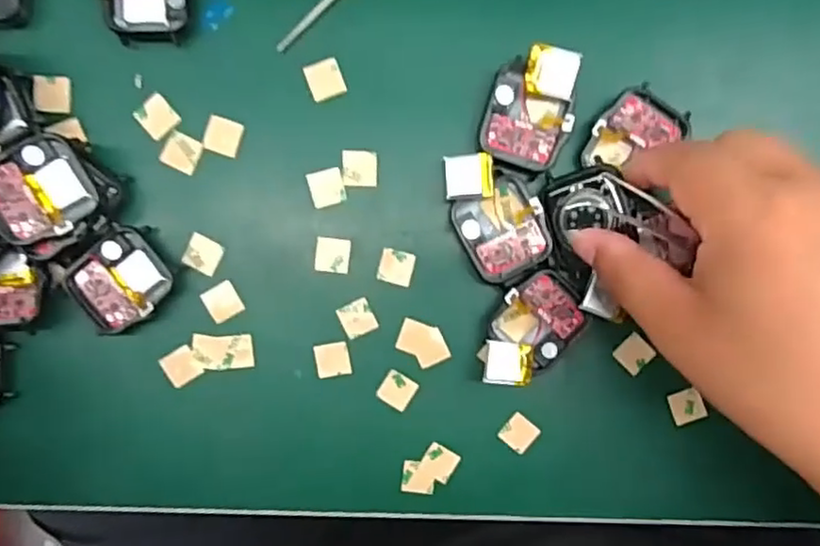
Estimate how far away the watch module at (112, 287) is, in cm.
30.4
